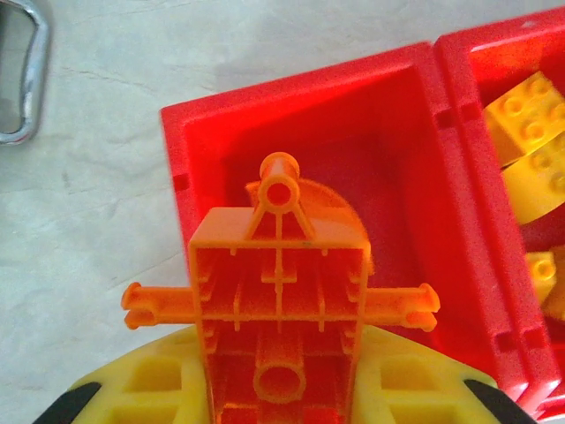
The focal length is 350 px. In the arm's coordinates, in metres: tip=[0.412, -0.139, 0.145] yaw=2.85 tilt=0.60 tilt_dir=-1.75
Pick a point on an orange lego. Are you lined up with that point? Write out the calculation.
Orange lego: at (279, 302)
Where the gripper would land if lowered vertically: (293, 298)
Gap right in the picture ≈ 0.002 m
Gap up in the picture ≈ 0.014 m
Picture right, in the arm's axes = (cos(yaw), sin(yaw)) = (cos(2.85), sin(2.85)) = (-0.958, 0.287)
Picture up, in the arm's axes = (-sin(yaw), cos(yaw)) = (-0.287, -0.958)
Move = gap right × picture right + gap up × picture up = 0.002 × (-0.958, 0.287) + 0.014 × (-0.287, -0.958) = (-0.006, -0.013) m
Target = tip + move = (0.412, -0.139) + (-0.006, -0.013) = (0.406, -0.152) m
Distance to move = √((-0.006)² + (-0.013)²) = 0.014 m
Lined up (within 0.02 m)? 0.014 < 0.02, so yes
